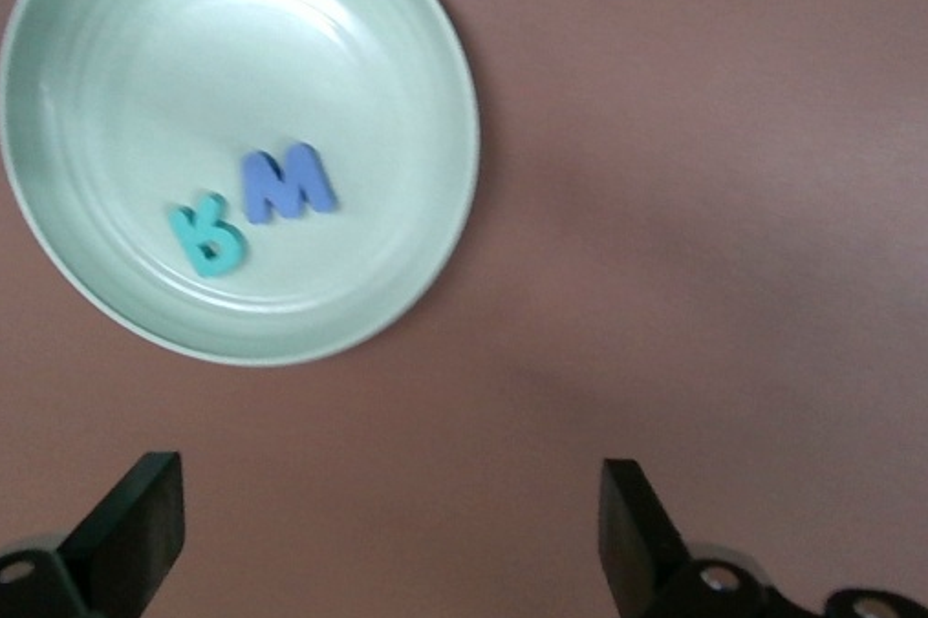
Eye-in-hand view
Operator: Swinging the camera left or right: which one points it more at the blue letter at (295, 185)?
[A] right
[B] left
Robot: [B]
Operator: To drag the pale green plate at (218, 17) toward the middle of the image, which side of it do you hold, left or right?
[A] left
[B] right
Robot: [B]
